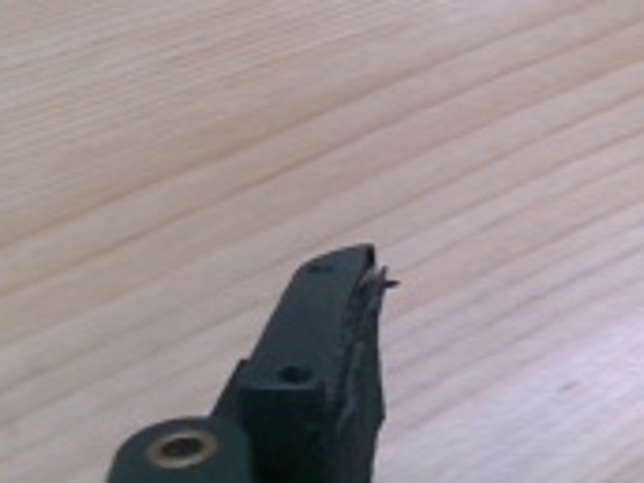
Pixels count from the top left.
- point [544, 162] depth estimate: 17.9 centimetres
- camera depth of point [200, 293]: 16.9 centimetres
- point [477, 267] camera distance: 16.7 centimetres
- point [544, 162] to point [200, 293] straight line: 8.0 centimetres
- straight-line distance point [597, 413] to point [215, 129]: 10.4 centimetres
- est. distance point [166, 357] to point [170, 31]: 8.5 centimetres
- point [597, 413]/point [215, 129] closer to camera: Point [597, 413]
